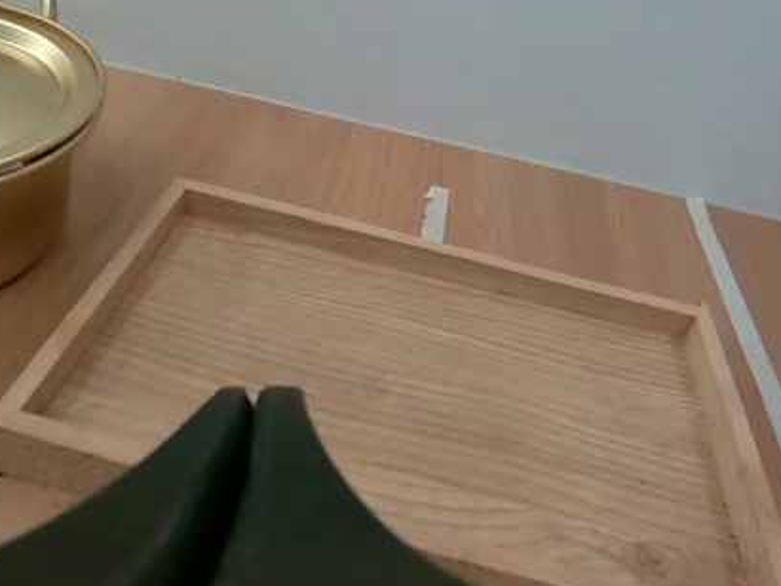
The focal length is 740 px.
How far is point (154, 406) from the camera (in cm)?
26.5
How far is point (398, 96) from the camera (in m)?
0.48
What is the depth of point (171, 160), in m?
0.42
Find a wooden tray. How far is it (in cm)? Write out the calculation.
Pixel: (540, 423)
Edges: (64, 321), (774, 510)
Apparent span = sqrt((774 - 64)^2 + (510 - 321)^2) = 735 px
Physical span ≈ 26.0 cm
Depth = focal length * physical span / apparent span = 740 * 26.0 / 735 = 26.2 cm
